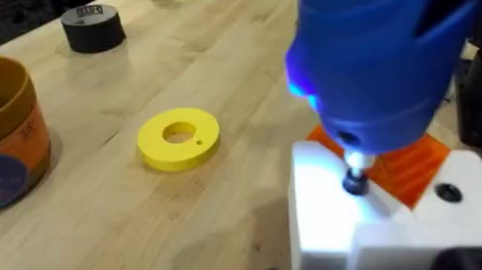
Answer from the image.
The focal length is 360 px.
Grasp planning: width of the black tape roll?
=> ~8.4 cm
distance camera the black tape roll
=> ~55.2 cm
